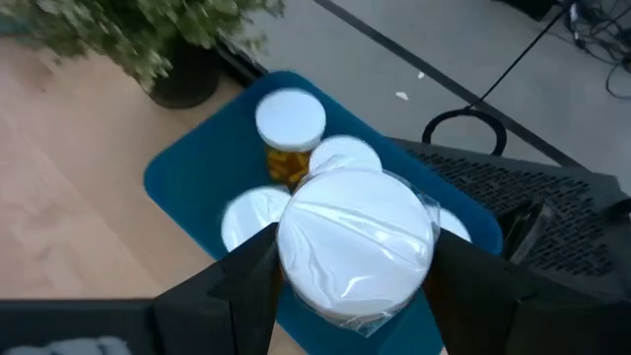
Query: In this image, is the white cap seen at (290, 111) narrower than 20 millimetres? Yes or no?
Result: no
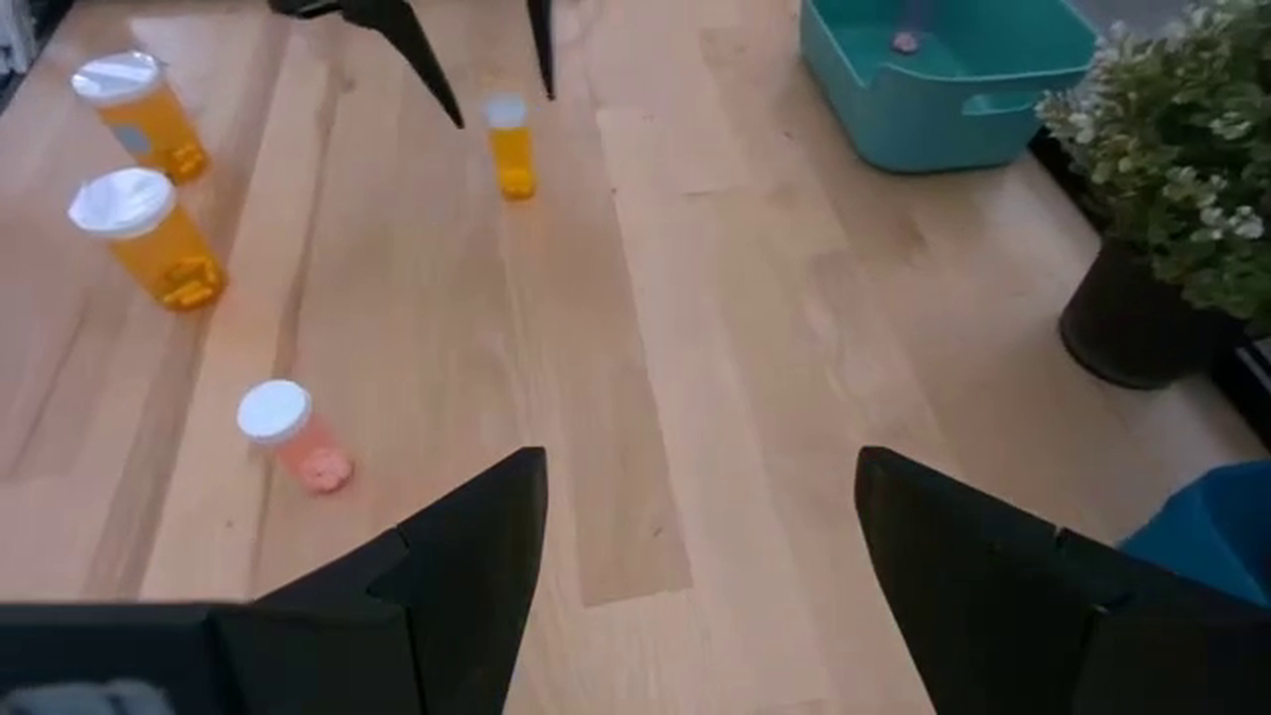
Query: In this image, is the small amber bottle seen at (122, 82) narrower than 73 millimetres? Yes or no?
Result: yes
